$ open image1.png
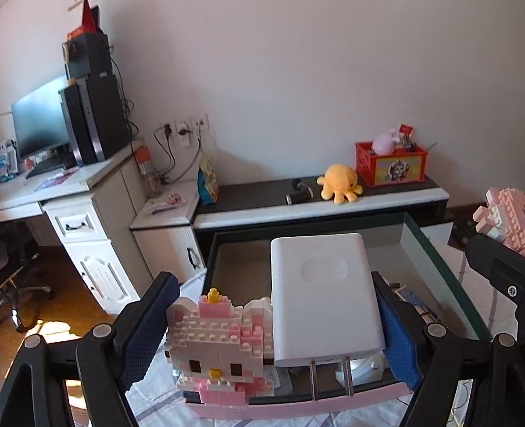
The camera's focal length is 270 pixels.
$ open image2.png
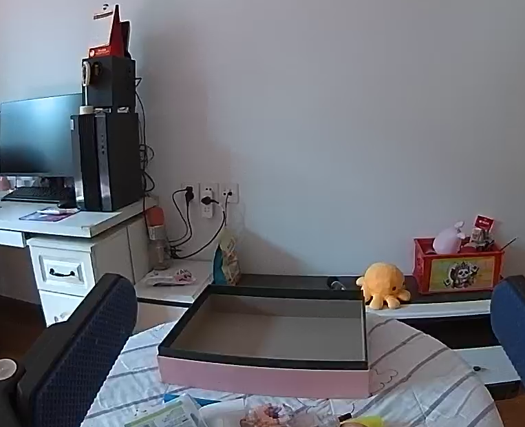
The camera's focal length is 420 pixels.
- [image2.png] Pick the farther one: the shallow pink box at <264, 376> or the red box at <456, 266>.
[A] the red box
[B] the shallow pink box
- A
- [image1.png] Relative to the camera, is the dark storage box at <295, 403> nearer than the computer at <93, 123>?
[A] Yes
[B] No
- A
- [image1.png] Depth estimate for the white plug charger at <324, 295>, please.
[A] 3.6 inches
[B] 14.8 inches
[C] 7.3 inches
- A
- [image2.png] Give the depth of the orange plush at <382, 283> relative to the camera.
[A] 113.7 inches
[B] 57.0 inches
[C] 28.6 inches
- B
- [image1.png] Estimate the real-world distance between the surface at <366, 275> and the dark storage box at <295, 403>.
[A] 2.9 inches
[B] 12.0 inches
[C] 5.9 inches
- C
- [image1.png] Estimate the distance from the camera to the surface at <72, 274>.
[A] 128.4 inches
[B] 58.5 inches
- B
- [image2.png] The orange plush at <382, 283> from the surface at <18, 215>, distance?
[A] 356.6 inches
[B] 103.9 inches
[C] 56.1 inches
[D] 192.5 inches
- C
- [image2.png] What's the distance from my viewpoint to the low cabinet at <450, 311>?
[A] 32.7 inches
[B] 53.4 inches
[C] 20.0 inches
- B
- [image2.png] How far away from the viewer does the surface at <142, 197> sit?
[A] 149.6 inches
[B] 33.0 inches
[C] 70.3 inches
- C
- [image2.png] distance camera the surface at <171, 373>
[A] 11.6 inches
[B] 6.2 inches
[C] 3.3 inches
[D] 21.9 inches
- D
